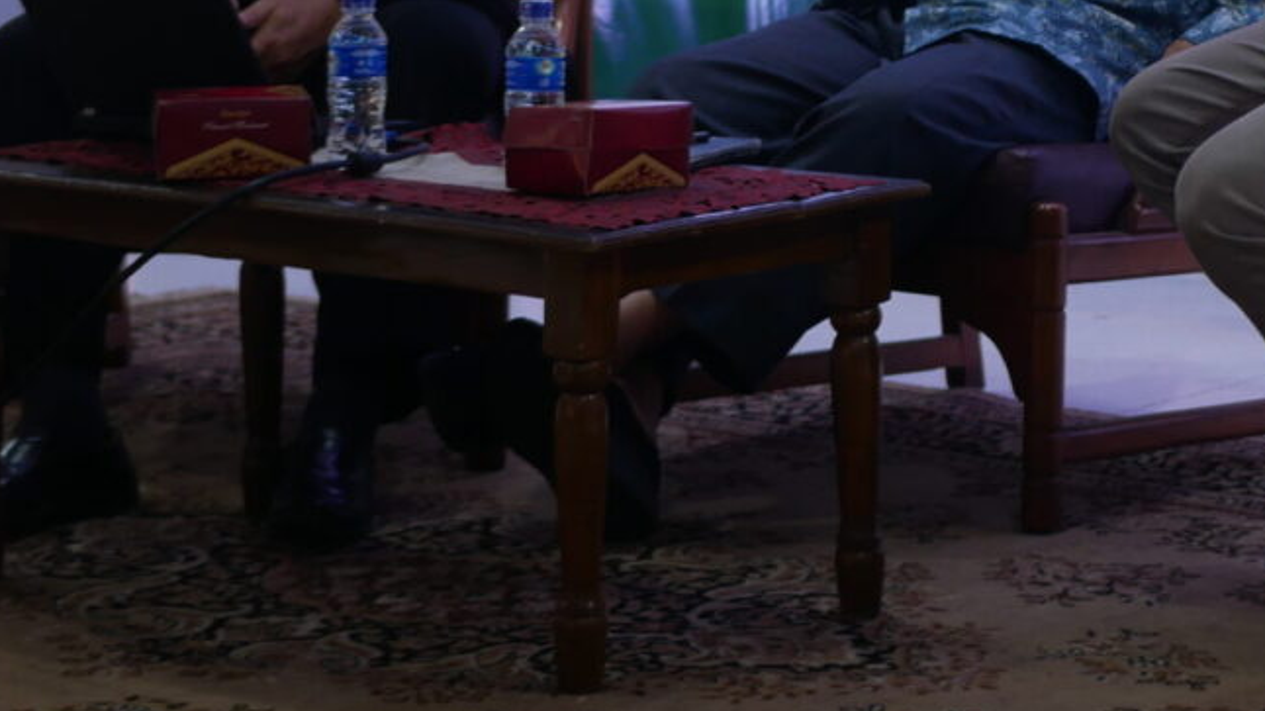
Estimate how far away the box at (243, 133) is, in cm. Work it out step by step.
Opposite edges: (151, 136), (315, 128)
True size ≈ 17.1 cm
Size in pixels = sqrt((315 - 151)^2 + (136 - 128)^2) = 164 px
Focal length ≈ 4310 px
Depth = focal length * true size / size in pixels = 4310 * 17.1 / 164 = 449.4 cm
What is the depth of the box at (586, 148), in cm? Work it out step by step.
Opposite edges: (503, 155), (691, 142)
True size ≈ 19.2 cm
Size in pixels = sqrt((691 - 503)^2 + (155 - 142)^2) = 188 px
Depth = focal length * true size / size in pixels = 4310 * 19.2 / 188 = 440.2 cm
